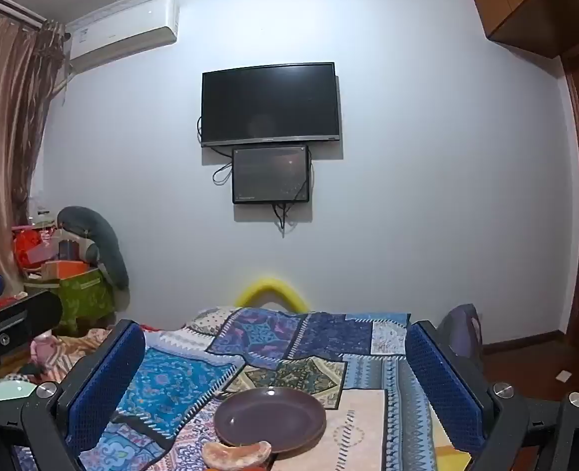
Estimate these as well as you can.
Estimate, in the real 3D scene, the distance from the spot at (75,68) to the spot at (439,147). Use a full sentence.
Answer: The actual distance between the spot at (75,68) and the spot at (439,147) is close to 245 cm.
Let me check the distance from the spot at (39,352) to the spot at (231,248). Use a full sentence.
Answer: The distance of the spot at (39,352) from the spot at (231,248) is about 109 cm.
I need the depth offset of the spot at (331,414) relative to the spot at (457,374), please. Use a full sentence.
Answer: Behind the spot at (457,374), at a greater camera distance, sits the spot at (331,414), by 41 cm.
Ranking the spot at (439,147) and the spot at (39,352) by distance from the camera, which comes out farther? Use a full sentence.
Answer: Between the spot at (439,147) and the spot at (39,352), the object deeper in the scene is the spot at (439,147).
